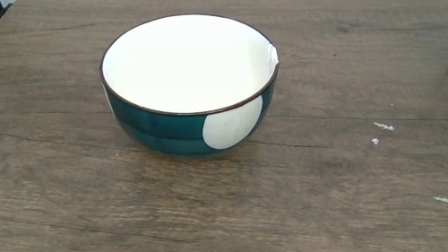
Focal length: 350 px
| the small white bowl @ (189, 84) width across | 10.4 cm |
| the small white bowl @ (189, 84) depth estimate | 27.3 cm |
